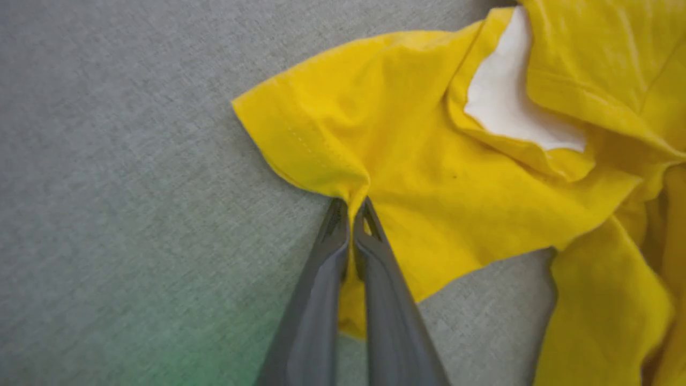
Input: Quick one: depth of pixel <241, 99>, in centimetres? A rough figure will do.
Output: approx. 8 cm
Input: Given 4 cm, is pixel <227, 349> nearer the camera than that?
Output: no
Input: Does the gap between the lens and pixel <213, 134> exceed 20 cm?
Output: no
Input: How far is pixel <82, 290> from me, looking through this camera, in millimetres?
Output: approx. 65 mm
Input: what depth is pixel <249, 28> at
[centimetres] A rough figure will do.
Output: approx. 9 cm
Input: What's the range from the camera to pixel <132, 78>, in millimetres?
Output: approx. 78 mm
